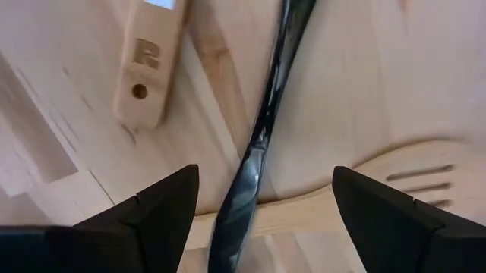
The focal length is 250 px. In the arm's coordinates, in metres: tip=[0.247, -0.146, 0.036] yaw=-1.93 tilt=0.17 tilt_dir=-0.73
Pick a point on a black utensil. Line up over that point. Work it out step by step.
Black utensil: pixel (258, 144)
Spot straight below the gripper: (258, 161)
Gap right in the image ≈ 0.000 m
Gap up in the image ≈ 0.009 m
Image right, in the arm's axes = (cos(yaw), sin(yaw)) = (cos(-1.93), sin(-1.93)) = (-0.352, -0.936)
Image up, in the arm's axes = (-sin(yaw), cos(yaw)) = (0.936, -0.352)
Move = gap right × image right + gap up × image up = 0.000 × (-0.352, -0.936) + 0.009 × (0.936, -0.352) = (0.008, -0.003) m
New position = tip + move = (0.247, -0.146) + (0.008, -0.003) = (0.255, -0.149) m
Length of the move = √(0.008² + (-0.003)²) = 0.009 m
Already lined up (within 0.02 m)? 0.009 < 0.02, so yes
